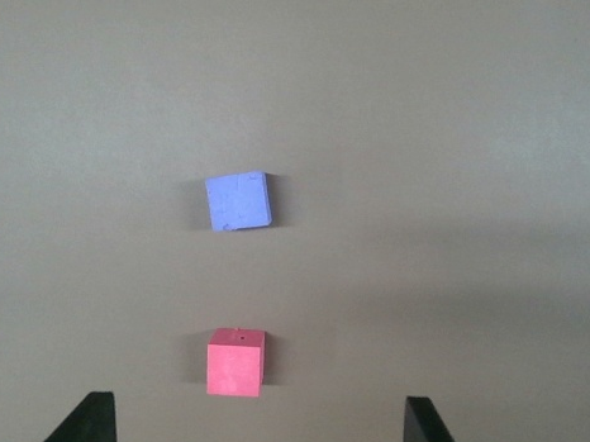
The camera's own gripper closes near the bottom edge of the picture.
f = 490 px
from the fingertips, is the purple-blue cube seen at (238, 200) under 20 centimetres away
no
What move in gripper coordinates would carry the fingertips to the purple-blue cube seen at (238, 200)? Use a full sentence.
The gripper should go 4.7 centimetres left, 7.0 centimetres up and 37.3 centimetres forward.
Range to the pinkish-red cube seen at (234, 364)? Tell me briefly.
55.2 centimetres.
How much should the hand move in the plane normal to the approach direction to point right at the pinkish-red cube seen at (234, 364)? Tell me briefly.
It's 5.4 centimetres left and 11.3 centimetres down.
